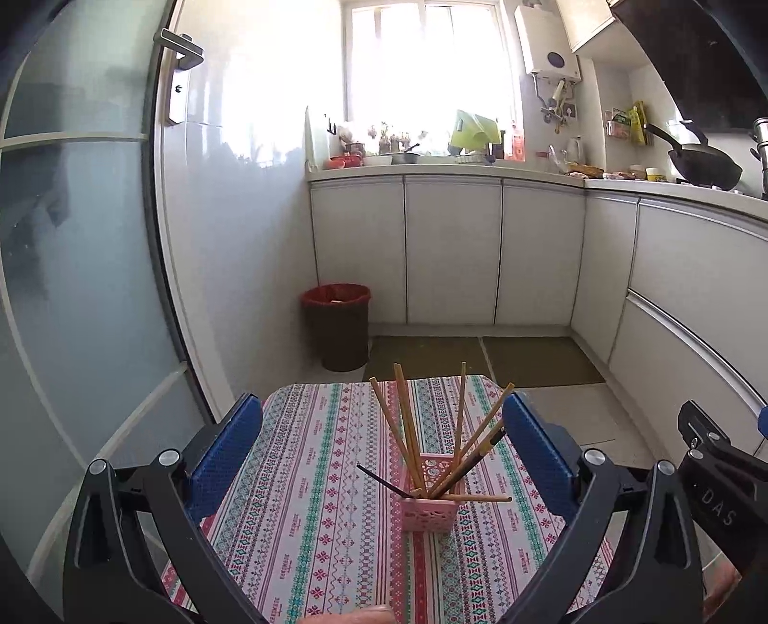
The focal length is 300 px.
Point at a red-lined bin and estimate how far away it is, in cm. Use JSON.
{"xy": [336, 327], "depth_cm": 107.9}
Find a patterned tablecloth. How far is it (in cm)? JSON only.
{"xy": [312, 480], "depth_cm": 41.2}
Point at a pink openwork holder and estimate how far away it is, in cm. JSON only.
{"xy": [428, 511], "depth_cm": 29.6}
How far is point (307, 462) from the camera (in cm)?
44.6
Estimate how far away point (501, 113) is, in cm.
138.5
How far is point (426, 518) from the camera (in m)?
0.30
